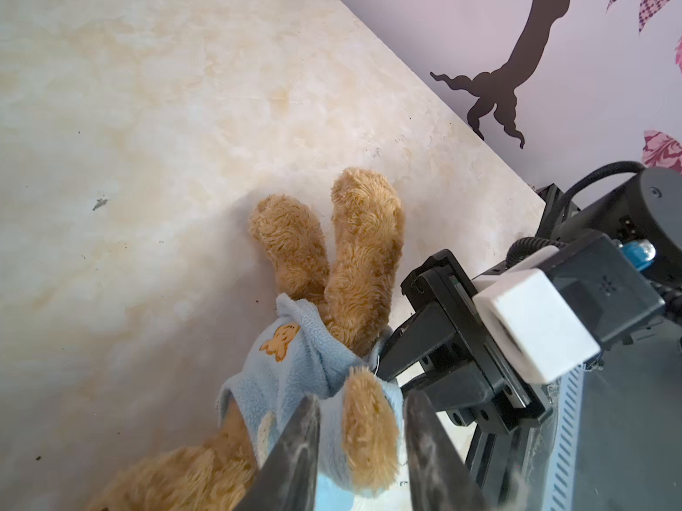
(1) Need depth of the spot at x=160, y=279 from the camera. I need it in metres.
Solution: ~0.27 metres
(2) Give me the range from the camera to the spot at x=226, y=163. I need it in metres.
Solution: ~0.34 metres
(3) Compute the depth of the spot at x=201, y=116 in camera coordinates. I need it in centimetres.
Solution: ~35 centimetres
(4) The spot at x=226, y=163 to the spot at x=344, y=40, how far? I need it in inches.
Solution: ~15 inches
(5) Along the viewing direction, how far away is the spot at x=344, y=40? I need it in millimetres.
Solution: ~541 millimetres
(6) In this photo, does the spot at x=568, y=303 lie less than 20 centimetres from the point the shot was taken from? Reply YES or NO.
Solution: YES
